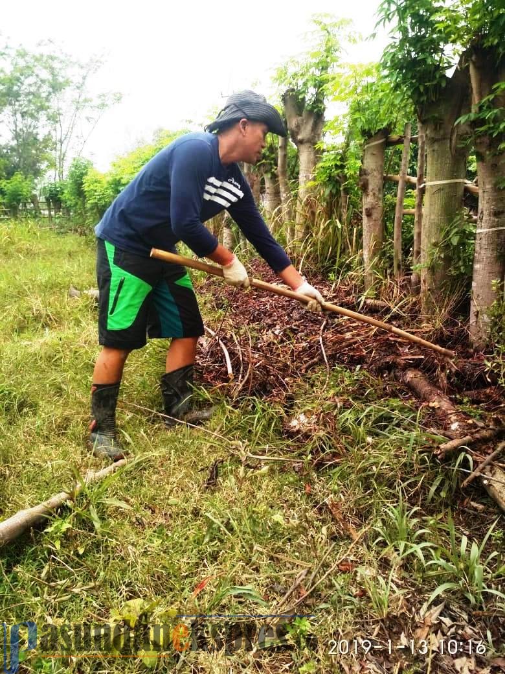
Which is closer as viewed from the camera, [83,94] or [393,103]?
[393,103]

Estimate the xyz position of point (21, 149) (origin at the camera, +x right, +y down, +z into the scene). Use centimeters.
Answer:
(-1238, -1003, 2472)

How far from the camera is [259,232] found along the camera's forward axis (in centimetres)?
270

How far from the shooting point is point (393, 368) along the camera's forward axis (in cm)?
270

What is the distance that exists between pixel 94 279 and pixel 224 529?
4.25 m

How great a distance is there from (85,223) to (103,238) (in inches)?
349

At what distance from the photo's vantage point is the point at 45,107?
83.0 ft

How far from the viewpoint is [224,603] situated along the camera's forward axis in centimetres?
158

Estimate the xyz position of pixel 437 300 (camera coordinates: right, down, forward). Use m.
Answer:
(1.18, -0.23, 2.94)

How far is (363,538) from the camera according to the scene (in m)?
1.83

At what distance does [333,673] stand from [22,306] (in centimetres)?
415

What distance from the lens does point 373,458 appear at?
211 centimetres

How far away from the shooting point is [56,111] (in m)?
25.8

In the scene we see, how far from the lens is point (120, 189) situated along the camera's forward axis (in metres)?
9.04

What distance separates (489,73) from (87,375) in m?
2.93

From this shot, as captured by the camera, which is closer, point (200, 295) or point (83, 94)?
point (200, 295)

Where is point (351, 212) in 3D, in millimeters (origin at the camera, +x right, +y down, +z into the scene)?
(860, -1080, 4023)

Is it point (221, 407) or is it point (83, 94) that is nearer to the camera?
point (221, 407)

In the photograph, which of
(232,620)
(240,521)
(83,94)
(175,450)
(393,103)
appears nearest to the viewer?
(232,620)

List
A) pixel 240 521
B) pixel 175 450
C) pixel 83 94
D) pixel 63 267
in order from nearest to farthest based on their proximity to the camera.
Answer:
pixel 240 521
pixel 175 450
pixel 63 267
pixel 83 94

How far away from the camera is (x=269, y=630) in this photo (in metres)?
1.50

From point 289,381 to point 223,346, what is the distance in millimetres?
577

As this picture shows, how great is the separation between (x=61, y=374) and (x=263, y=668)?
2298 millimetres
